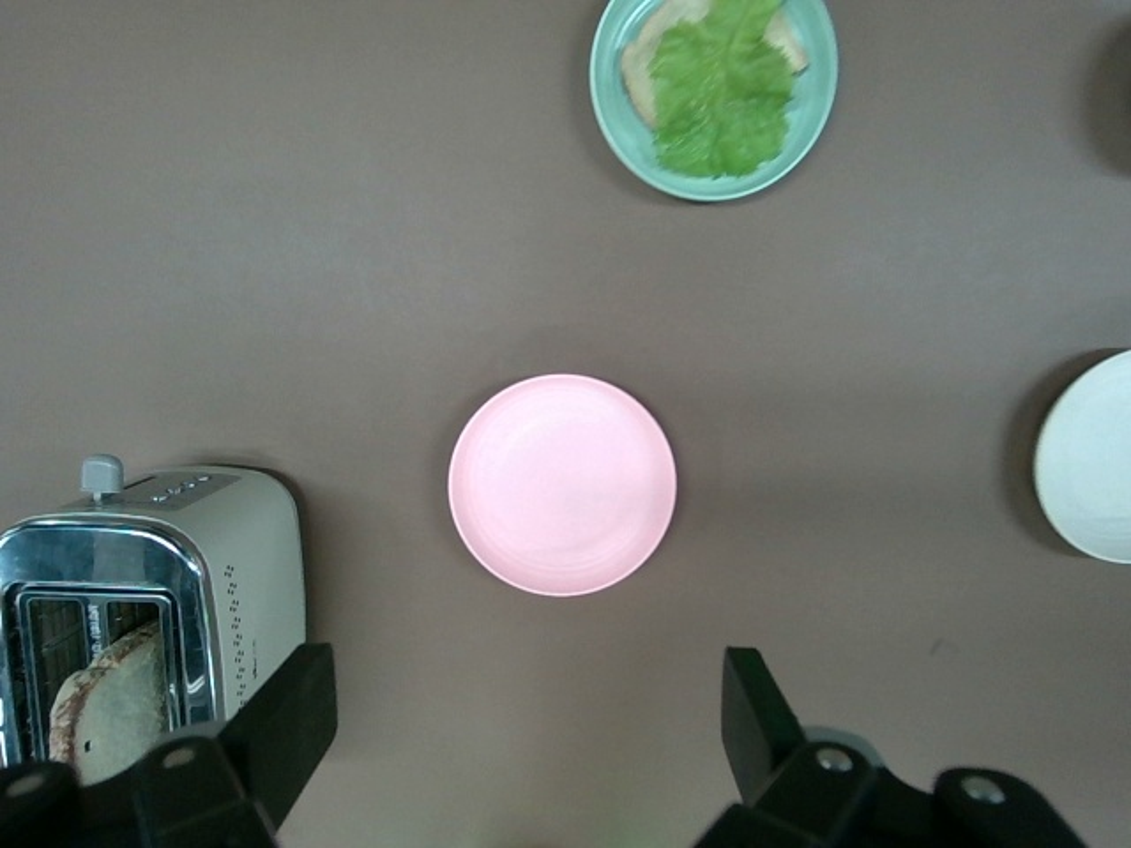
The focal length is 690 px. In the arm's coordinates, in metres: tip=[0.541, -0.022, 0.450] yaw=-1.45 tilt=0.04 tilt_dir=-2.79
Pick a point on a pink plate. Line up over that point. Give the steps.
Pink plate: at (562, 467)
Going straight down, the gripper lands at: (555, 438)
Gap right in the picture ≈ 0.006 m
Gap up in the picture ≈ -0.027 m
Picture right, in the arm's axes = (cos(yaw), sin(yaw)) = (cos(-1.45), sin(-1.45)) = (0.121, -0.993)
Picture up, in the arm's axes = (-sin(yaw), cos(yaw)) = (0.993, 0.121)
Move = gap right × picture right + gap up × picture up = 0.006 × (0.121, -0.993) + (-0.027) × (0.993, 0.121) = (-0.026, -0.009) m
New position = tip + move = (0.541, -0.022) + (-0.026, -0.009) = (0.515, -0.031) m
Length of the move = √((-0.026)² + (-0.009)²) = 0.028 m
Lined up before moving (within 0.02 m)? 0.028 ≥ 0.02, so no
